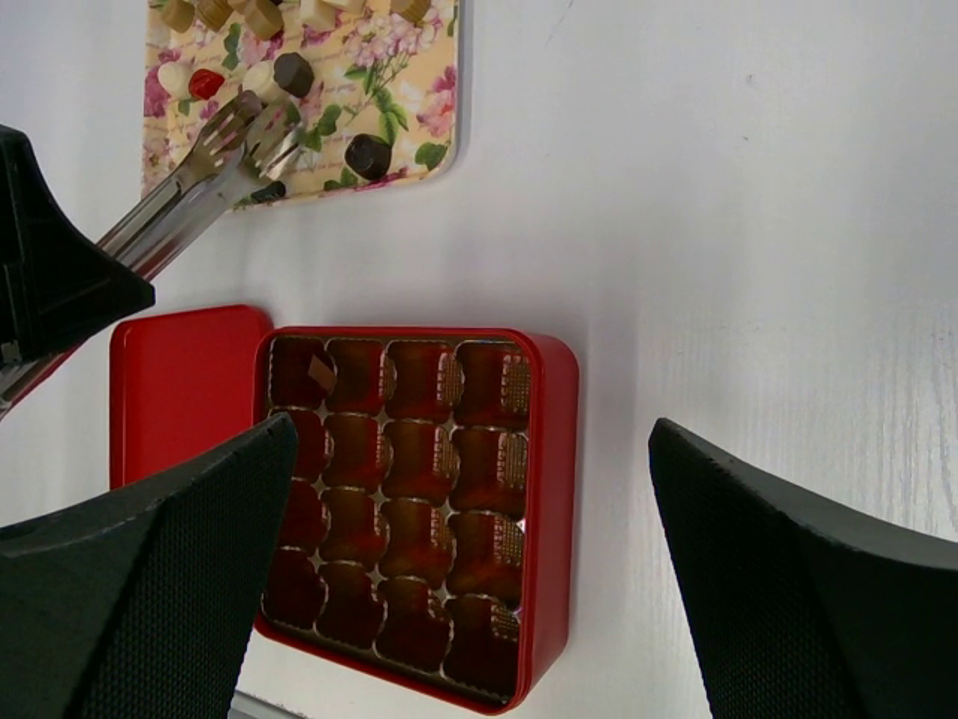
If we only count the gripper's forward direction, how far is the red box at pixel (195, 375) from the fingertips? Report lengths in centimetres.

around 20.3 centimeters

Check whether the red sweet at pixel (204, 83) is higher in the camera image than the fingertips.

yes

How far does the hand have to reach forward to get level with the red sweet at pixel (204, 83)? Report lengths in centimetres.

around 36.8 centimeters

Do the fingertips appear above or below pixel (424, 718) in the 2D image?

above

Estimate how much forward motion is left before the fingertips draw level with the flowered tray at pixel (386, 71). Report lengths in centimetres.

around 30.2 centimeters

